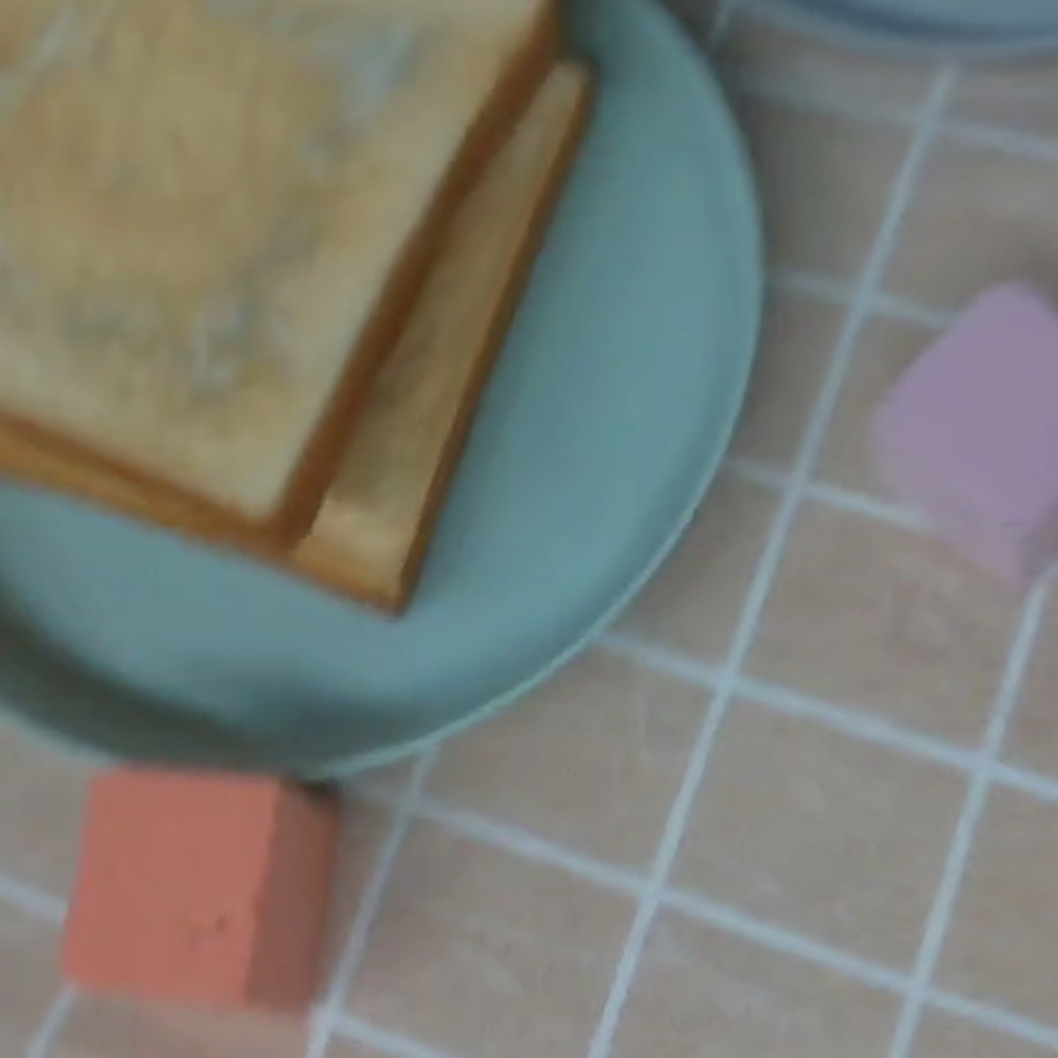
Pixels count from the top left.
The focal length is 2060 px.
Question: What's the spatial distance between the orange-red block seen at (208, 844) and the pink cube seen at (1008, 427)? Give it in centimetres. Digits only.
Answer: 15.3

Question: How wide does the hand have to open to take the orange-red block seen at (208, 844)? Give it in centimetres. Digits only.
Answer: 4.4

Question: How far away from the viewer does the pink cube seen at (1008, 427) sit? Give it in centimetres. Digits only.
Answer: 34.9

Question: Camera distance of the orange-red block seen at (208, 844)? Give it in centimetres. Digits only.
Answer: 35.1

